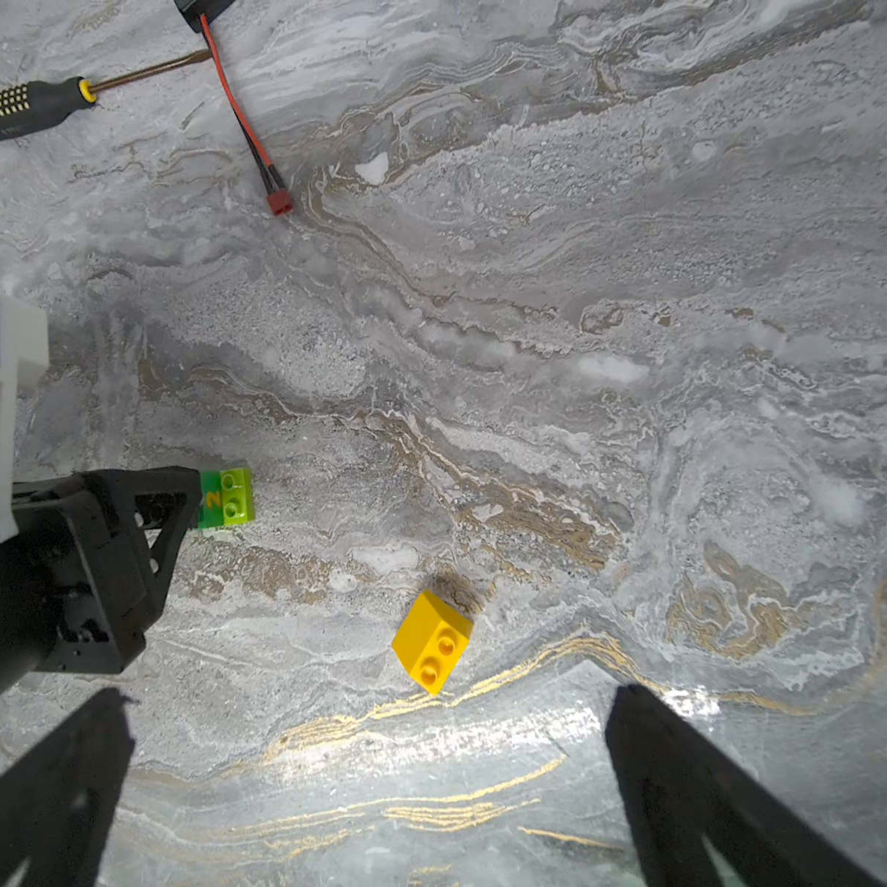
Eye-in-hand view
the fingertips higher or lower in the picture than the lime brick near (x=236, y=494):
lower
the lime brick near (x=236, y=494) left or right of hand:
left
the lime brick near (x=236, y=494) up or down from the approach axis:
down
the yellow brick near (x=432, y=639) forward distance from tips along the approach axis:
116 mm
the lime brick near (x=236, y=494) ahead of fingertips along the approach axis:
192 mm
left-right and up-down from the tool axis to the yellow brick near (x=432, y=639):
26 mm to the right and 107 mm down
